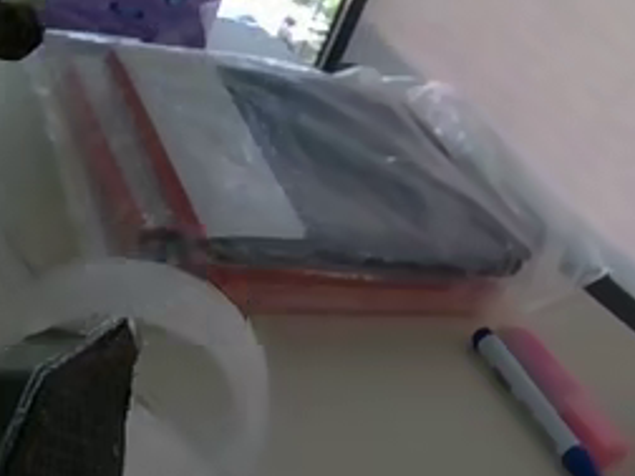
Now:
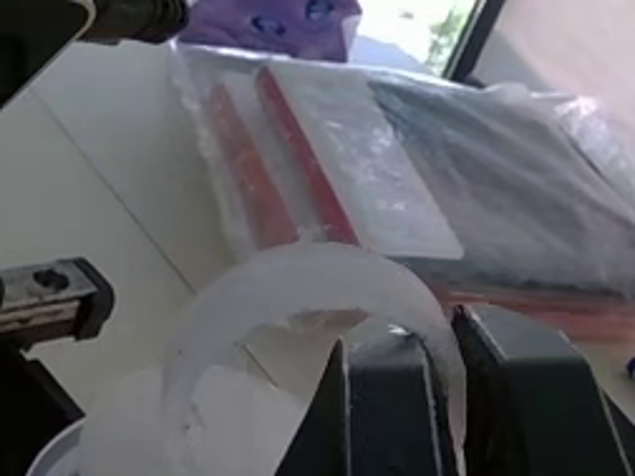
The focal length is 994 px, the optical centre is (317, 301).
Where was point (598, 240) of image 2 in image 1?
[440, 219]
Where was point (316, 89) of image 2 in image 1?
[164, 74]
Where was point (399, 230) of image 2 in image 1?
[242, 212]
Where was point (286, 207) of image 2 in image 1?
[130, 191]
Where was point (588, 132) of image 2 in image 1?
[440, 114]
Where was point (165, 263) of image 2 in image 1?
[17, 247]
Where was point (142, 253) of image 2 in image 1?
out of view
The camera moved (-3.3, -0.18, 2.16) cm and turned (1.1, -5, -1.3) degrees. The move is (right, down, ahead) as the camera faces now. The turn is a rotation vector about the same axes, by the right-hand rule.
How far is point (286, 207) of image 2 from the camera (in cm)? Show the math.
Same point in image 1: (130, 191)
Lens distortion: small
Corrected for the turn = (130, 191) rotated by (-1.1, 5, 1.3) degrees = (221, 208)
Disparity in x = 221 − 286 = -65 px
Pixels from centre = 221 − 317 = -96 px
Depth = (focal length × move right − pixels from centre × move ahead) / disparity = (994 × (-3.3) − (-96) × 2.16) / (-65) = (-3280.2 − (-207.36)) / (-65) = -3072.84 / (-65) = 47.3 cm
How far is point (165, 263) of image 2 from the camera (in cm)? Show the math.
Same point in image 1: (17, 247)
Lens distortion: small
Corrected for the turn = (17, 247) rotated by (-1.1, 5, 1.3) degrees = (111, 261)
Disparity in x = 111 − 165 = -54 px
Pixels from centre = 111 − 317 = -206 px
Depth = (focal length × move right − pixels from centre × move ahead) / disparity = (994 × (-3.3) − (-206) × 2.16) / (-54) = (-3280.2 − (-444.96)) / (-54) = -2835.24 / (-54) = 52.5 cm
